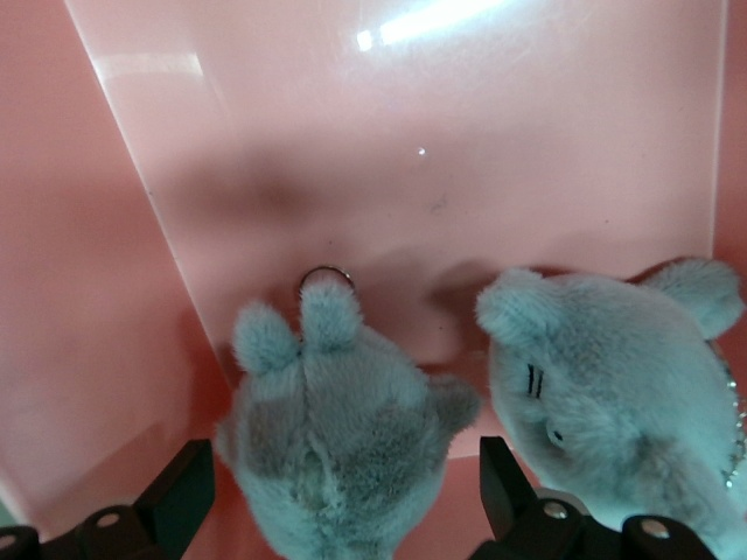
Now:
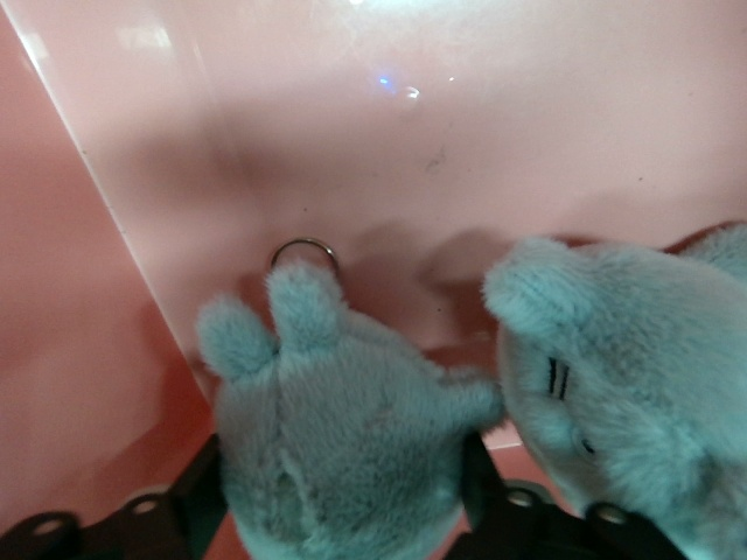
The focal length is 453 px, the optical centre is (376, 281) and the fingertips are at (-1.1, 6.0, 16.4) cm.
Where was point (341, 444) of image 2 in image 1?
[358, 428]
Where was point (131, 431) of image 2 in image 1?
[171, 418]
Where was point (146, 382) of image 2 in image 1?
[185, 378]
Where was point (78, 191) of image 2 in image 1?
[138, 217]
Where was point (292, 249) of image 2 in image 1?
[317, 273]
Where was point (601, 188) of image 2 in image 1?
[574, 228]
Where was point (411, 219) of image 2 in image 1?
[418, 252]
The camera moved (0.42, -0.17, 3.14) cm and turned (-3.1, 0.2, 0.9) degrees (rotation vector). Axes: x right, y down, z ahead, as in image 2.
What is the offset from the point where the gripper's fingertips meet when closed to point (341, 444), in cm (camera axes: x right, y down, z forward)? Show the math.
Same point in image 1: (358, 428)
Lens distortion: small
Without the rotation = (358, 428) rotated by (3.1, -0.2, -0.9) degrees = (359, 402)
Shift in y = 402 - 444 = -42 px
Pixels from centre = 402 - 281 = 121 px
Depth = (focal length * move down - pixels from centre * move ahead) / shift = (453 * (-0.17) - 121 * 3.14) / (-42) = (-77.01 - 379.94) / (-42) = -456.95 / (-42) = 10.9 cm
Right of the camera = (x - centre x) * depth / focal length = (341 - 376) * 10.9 / 453 = -0.8 cm
Down from the camera = (y - centre y) * depth / focal length = (444 - 281) * 10.9 / 453 = 3.9 cm
From the fingertips = (right, down, depth) - fingertips = (-0.8, 3.9, 10.9) - (-1.1, 6.0, 16.4) = (0.3, -2.1, -5.5) cm
Between the fingers? no
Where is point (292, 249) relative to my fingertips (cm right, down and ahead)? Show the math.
Same point in image 1: (317, 273)
Lens distortion: small
Without the rotation = (317, 273) rotated by (3.1, -0.2, -0.9) degrees = (315, 249)
Shift in x = 315 - 292 = 23 px
Pixels from centre = 315 - 376 = -61 px
Depth = (focal length * move right - pixels from centre * move ahead) / shift = (453 * 0.42 - (-61) * 3.14) / 23 = (190.26 - (-191.54)) / 23 = 381.8 / 23 = 16.6 cm
Right of the camera = (x - centre x) * depth / focal length = (292 - 376) * 16.6 / 453 = -3.1 cm
Down from the camera = (y - centre y) * depth / focal length = (249 - 281) * 16.6 / 453 = -1.2 cm
From the fingertips = (right, down, depth) - fingertips = (-3.1, -1.2, 16.6) - (-1.1, 6.0, 16.4) = (-2.0, -7.2, 0.2) cm
Between the fingers? no
